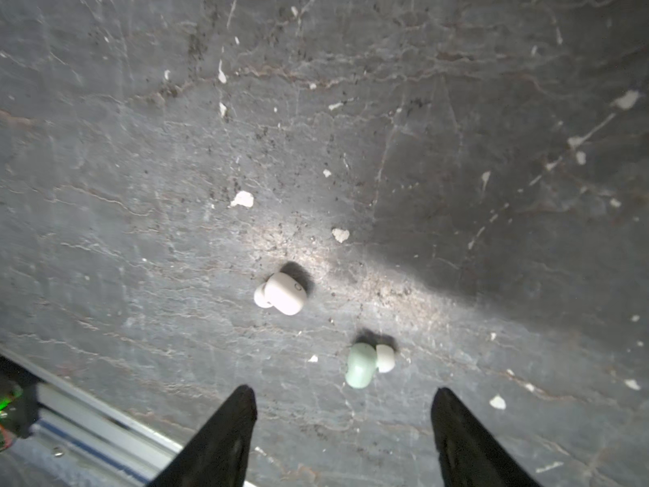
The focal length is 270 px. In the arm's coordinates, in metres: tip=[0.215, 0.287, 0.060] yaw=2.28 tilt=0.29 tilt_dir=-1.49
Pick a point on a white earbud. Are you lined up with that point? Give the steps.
White earbud: pixel (283, 293)
Going straight down, the gripper lands at: (365, 319)
Error right in the image ≈ -0.037 m
Error up in the image ≈ 0.016 m
Image right, in the arm's axes = (cos(yaw), sin(yaw)) = (cos(2.28), sin(2.28)) = (-0.651, 0.759)
Image up, in the arm's axes = (-sin(yaw), cos(yaw)) = (-0.759, -0.651)
Move = error right · image right + error up · image up = -0.037 · (-0.651, 0.759) + 0.016 · (-0.759, -0.651) = (0.012, -0.038) m
Target = tip + move = (0.215, 0.287) + (0.012, -0.038) = (0.227, 0.249) m
Length of the move = √(0.012² + (-0.038)²) = 0.040 m
Lined up (within 0.02 m)? 0.040 ≥ 0.02, so no
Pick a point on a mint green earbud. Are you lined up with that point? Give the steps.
Mint green earbud: pixel (362, 364)
Going straight down, the gripper lands at: (365, 319)
Error right in the image ≈ 0.001 m
Error up in the image ≈ -0.016 m
Image right, in the arm's axes = (cos(yaw), sin(yaw)) = (cos(2.28), sin(2.28)) = (-0.651, 0.759)
Image up, in the arm's axes = (-sin(yaw), cos(yaw)) = (-0.759, -0.651)
Move = error right · image right + error up · image up = 0.001 · (-0.651, 0.759) + (-0.016) · (-0.759, -0.651) = (0.011, 0.011) m
Target = tip + move = (0.215, 0.287) + (0.011, 0.011) = (0.226, 0.298) m
Length of the move = √(0.011² + 0.011²) = 0.016 m
Lined up (within 0.02 m)? 0.016 < 0.02, so yes
